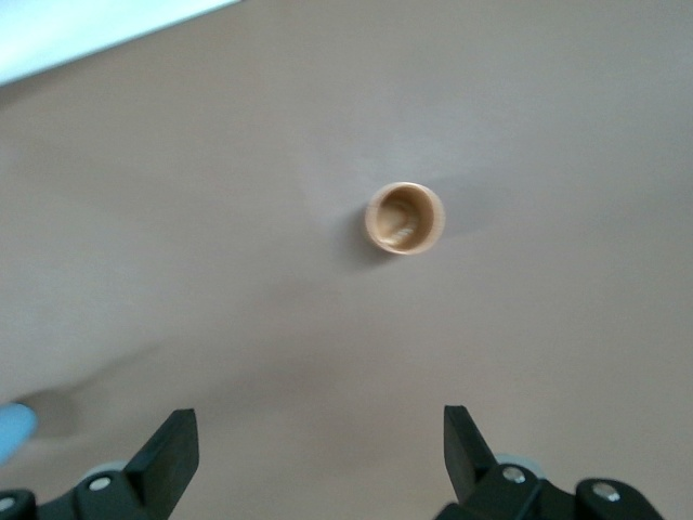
Q1. camera to the point at [375, 90] distance pls
A1. about 0.583 m

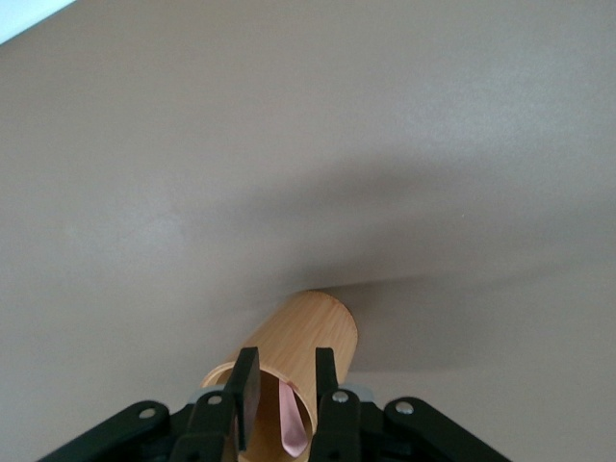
Q2. camera to the point at [123, 238] distance pls
A2. about 0.389 m

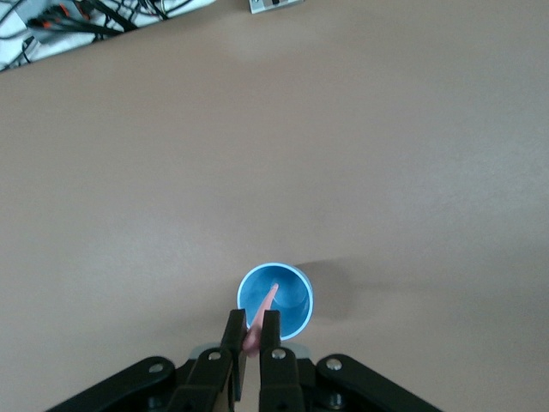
Q3. camera to the point at [533, 140] distance pls
A3. about 0.411 m

